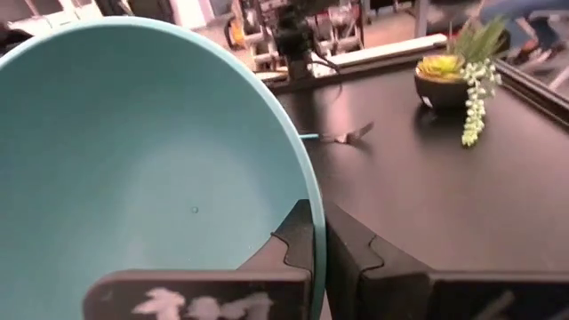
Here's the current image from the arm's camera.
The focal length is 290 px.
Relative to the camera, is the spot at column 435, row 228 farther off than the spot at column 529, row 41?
No
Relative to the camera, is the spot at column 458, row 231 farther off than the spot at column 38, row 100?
Yes
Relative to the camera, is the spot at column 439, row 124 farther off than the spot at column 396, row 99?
No
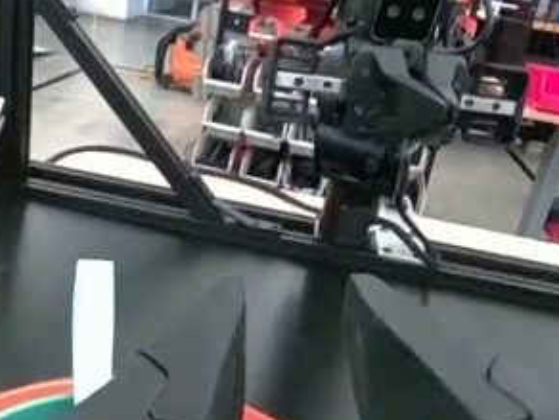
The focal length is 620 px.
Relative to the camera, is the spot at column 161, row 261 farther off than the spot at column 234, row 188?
No
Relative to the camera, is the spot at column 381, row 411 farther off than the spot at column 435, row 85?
No
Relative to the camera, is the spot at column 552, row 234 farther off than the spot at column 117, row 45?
No
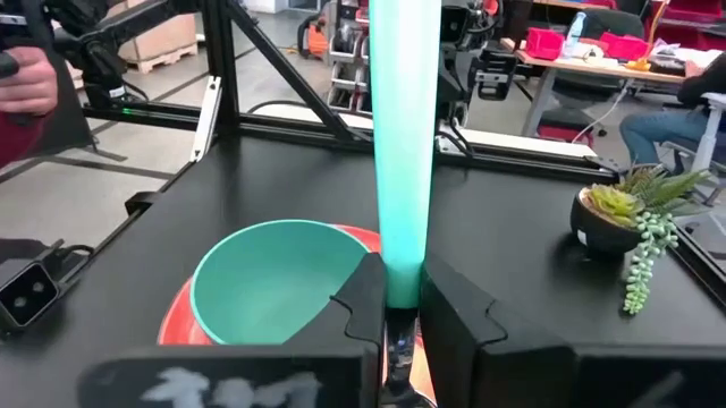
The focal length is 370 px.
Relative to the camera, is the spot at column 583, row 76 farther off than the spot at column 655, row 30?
No
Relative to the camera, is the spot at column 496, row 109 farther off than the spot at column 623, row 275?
Yes
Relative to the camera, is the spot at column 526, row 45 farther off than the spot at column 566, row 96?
No
